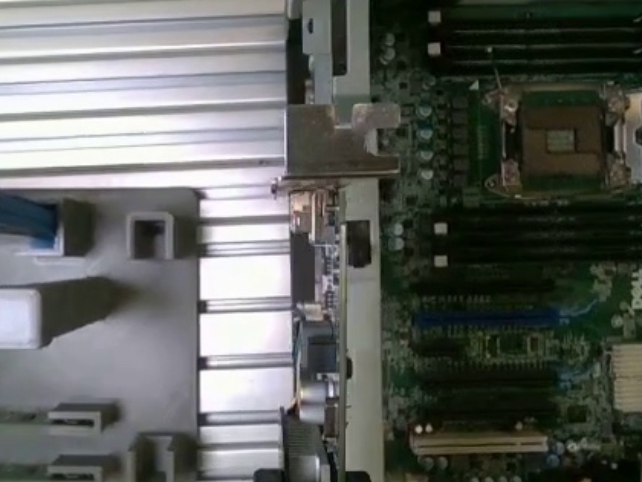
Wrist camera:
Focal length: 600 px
<question>What's the straight distance from the spot at pixel column 214, row 161 over to the motherboard at pixel column 541, row 299 (cm)?</question>
<answer>24.1 centimetres</answer>
<question>What's the straight distance from the spot at pixel column 635, row 216 over to the spot at pixel column 460, row 31 (cm)?</question>
<answer>16.9 centimetres</answer>
<question>What's the straight distance from the spot at pixel column 178, row 213 over to the spot at pixel column 428, row 239 (cm)?</question>
<answer>17.1 centimetres</answer>
<question>What's the straight distance from the spot at pixel column 573, row 147 over to the spot at pixel column 80, row 176 (cm)?</question>
<answer>33.8 centimetres</answer>
<question>Could you estimate how far the spot at pixel column 635, row 216 is from the camera (cm)?</question>
<answer>41.8 centimetres</answer>
<question>Along the viewing direction, how far away is the motherboard at pixel column 541, row 299 (cm)?</question>
<answer>41.4 centimetres</answer>
<question>For this image, determine the depth of the spot at pixel column 178, row 213. (Unit: cm)</question>
<answer>41.3 centimetres</answer>
